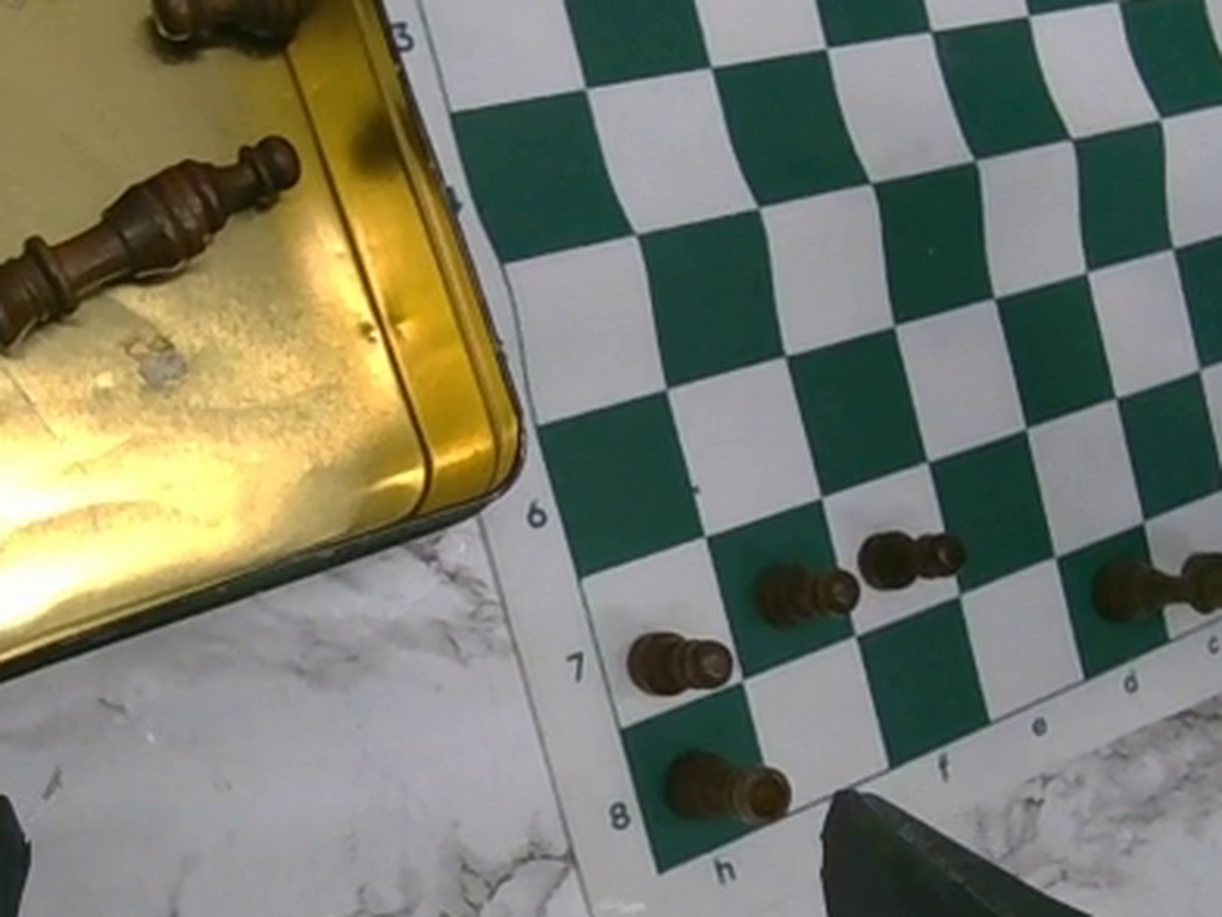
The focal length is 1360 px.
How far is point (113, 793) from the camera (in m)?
0.277
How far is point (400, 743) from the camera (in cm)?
30.2
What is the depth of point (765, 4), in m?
0.340
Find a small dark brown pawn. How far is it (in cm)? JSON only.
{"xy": [715, 790], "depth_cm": 31.7}
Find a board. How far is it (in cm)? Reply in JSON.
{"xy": [896, 151], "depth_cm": 35.5}
